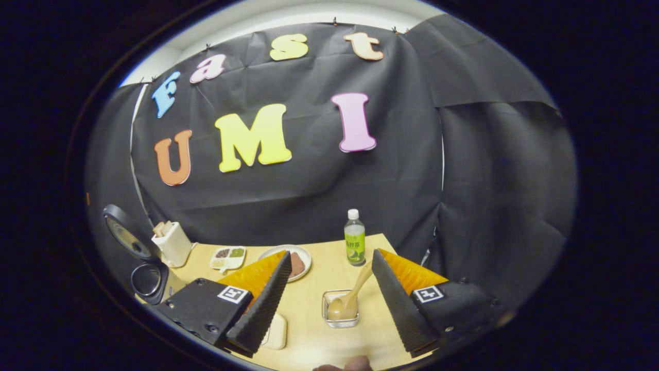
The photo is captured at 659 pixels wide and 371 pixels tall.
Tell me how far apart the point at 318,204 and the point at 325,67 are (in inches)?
31.31

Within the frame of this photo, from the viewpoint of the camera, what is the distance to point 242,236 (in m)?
0.735

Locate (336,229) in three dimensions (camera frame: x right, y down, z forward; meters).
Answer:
(0.036, 0.220, 0.797)

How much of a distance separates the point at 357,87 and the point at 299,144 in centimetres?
43.6

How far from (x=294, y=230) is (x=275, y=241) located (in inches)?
5.11

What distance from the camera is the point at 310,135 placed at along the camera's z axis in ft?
2.286

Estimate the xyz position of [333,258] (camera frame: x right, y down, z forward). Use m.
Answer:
(0.013, 0.274, 0.539)

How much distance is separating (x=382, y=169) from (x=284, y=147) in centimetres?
46.5

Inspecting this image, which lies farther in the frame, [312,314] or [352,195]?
[352,195]

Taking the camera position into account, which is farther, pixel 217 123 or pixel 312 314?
pixel 217 123

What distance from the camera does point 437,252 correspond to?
824 mm

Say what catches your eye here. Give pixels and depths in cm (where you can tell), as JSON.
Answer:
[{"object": "bottle", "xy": [354, 238], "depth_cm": 45.1}, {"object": "wooden spoon", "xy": [352, 293]}, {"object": "chopstick holder", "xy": [340, 314], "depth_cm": 23.9}, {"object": "plate", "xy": [301, 260], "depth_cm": 52.1}, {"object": "wooden counter", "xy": [309, 330]}, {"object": "open rice cooker", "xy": [146, 278]}]

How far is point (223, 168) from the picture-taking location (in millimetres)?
653

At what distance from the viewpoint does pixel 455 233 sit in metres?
0.667

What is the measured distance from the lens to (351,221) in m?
0.461

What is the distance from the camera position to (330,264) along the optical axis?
0.508 meters

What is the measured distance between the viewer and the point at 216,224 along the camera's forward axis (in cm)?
68.5

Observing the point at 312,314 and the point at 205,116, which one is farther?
the point at 205,116
